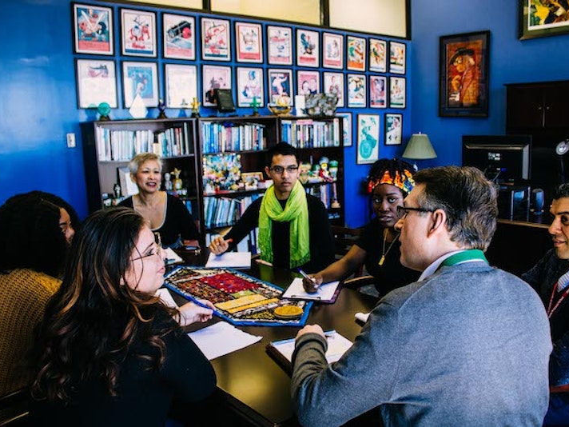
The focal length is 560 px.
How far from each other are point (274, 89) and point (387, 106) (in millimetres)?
1849

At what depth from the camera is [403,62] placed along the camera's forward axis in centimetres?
713

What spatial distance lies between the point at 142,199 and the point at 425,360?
3.06m

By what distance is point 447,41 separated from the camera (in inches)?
266

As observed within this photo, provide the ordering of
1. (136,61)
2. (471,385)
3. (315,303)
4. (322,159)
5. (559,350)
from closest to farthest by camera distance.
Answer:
(471,385) < (559,350) < (315,303) < (136,61) < (322,159)

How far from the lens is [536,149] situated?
17.5ft

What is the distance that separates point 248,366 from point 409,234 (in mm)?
707

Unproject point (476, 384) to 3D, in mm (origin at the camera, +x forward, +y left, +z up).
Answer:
(1220, -421, -374)

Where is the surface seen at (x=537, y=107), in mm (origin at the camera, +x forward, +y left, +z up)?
(5537, -2522, 1056)

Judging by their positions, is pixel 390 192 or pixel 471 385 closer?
pixel 471 385

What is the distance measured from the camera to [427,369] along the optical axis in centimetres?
121

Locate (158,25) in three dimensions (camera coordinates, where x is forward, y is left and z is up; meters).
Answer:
(5.01, 1.12, 1.68)

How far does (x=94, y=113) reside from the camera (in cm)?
473

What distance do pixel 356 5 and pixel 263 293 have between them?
5.00 metres

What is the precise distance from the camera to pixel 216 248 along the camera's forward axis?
3187mm

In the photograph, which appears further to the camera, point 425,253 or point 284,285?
point 284,285

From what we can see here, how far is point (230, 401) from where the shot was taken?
1599 mm

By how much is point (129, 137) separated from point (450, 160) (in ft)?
13.2

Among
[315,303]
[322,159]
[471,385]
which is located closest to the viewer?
[471,385]

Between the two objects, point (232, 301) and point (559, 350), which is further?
point (232, 301)

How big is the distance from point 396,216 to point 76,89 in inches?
122

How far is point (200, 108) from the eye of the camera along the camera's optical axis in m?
5.35

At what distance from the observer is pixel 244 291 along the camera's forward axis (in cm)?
257
